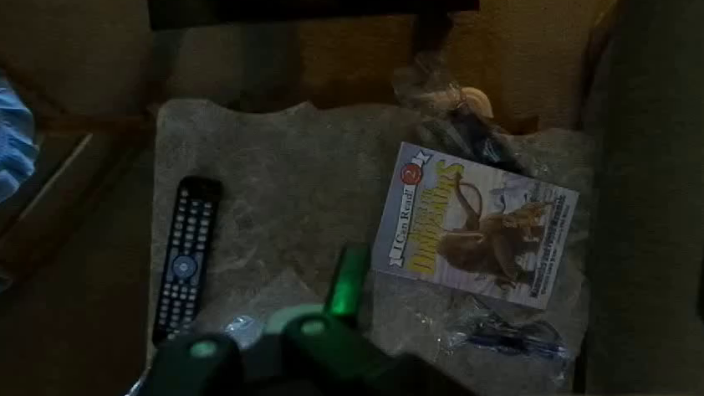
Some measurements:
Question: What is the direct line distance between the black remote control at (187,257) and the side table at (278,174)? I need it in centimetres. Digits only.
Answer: 14.2

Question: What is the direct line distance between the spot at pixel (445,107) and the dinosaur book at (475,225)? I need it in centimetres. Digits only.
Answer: 14.7

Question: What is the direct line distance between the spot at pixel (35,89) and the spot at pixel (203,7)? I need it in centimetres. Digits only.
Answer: 31.9

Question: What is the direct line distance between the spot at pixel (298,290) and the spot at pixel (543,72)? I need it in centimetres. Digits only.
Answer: 79.7

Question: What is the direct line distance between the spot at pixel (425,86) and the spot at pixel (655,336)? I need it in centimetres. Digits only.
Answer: 37.2

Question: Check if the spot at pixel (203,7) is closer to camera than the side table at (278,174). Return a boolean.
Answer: False

